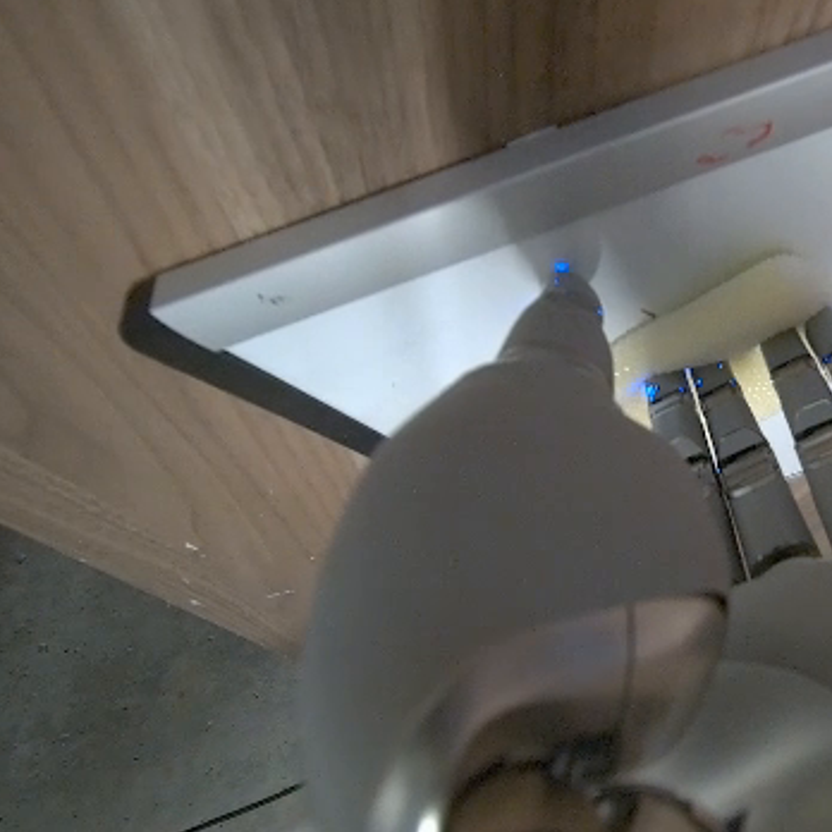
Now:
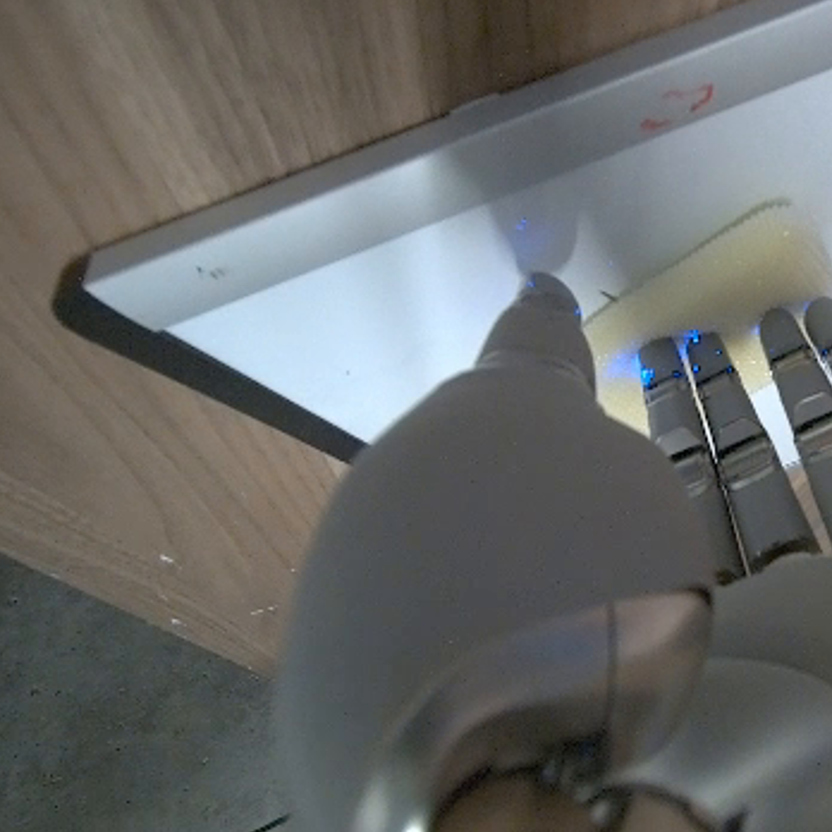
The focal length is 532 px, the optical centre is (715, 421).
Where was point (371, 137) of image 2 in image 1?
[428, 166]
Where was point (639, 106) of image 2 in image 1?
[697, 143]
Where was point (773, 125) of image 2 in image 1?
[826, 162]
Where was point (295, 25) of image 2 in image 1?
[363, 60]
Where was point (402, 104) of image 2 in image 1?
[461, 135]
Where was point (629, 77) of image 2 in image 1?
[690, 116]
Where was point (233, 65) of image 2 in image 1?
[298, 97]
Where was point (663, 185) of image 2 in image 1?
[711, 216]
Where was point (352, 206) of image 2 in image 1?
[405, 233]
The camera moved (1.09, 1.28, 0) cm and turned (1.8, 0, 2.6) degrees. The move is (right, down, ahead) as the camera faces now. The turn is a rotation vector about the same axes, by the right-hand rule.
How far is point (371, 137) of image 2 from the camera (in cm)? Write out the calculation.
Same point in image 1: (428, 166)
Lens distortion: small, but non-square pixels can throw off triangulation
Depth by eye ≈ 11.6 cm
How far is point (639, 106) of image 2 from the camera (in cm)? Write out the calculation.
Same point in image 1: (697, 143)
Lens distortion: small, but non-square pixels can throw off triangulation
Depth by eye ≈ 12.5 cm
